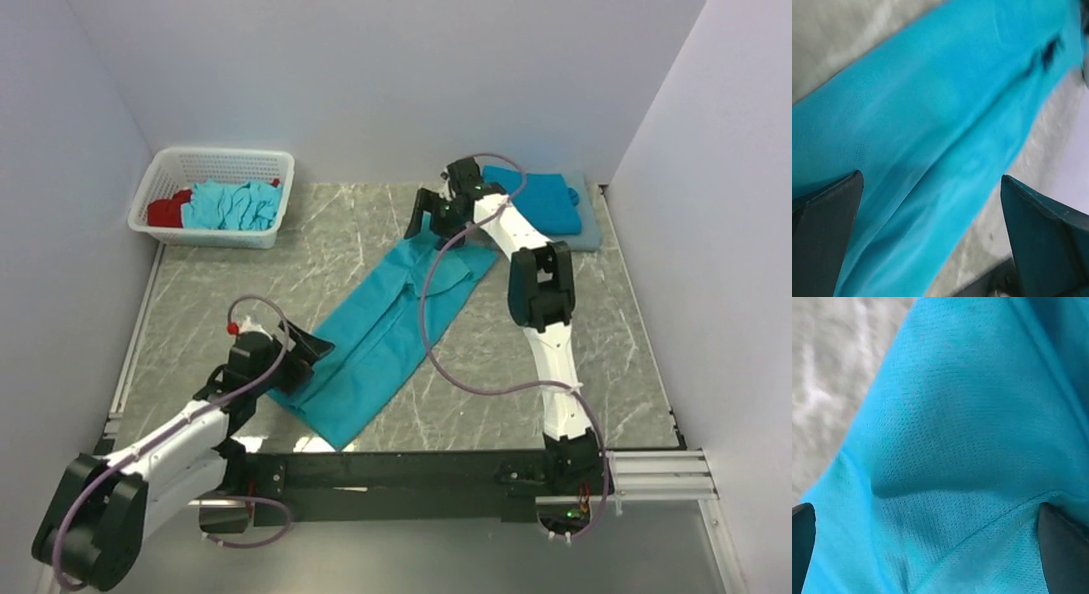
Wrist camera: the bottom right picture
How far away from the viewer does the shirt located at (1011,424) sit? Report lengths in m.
0.13 meters.

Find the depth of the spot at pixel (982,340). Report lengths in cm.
13 centimeters.

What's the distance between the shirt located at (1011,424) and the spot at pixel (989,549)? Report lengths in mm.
54 millimeters.

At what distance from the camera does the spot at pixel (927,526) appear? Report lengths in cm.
16 centimeters.

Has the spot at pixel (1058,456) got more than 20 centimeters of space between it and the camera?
No.

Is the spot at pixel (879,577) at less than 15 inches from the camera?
Yes.

